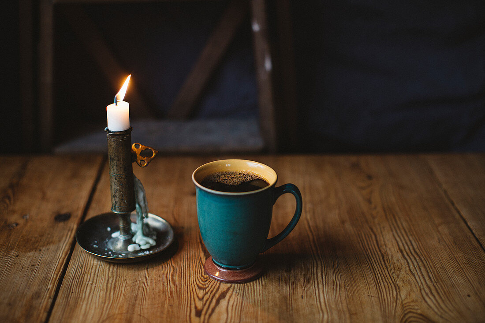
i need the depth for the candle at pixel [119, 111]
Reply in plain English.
The camera sees the candle at pixel [119, 111] at a depth of 23.8 in.
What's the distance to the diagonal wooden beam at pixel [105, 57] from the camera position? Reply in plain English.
The diagonal wooden beam at pixel [105, 57] sits 43.4 in from the camera.
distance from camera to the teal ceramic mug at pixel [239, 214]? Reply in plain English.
Along the camera's viewing axis, the teal ceramic mug at pixel [239, 214] is 22.9 in out.
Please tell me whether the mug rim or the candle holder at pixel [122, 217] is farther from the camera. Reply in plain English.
From the camera's viewpoint, the farther of the mug rim and the candle holder at pixel [122, 217] is the candle holder.
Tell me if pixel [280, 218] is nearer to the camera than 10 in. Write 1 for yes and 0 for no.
0
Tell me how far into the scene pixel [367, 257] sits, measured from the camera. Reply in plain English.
Pixel [367, 257] lies at roughly 26.3 in from the camera.
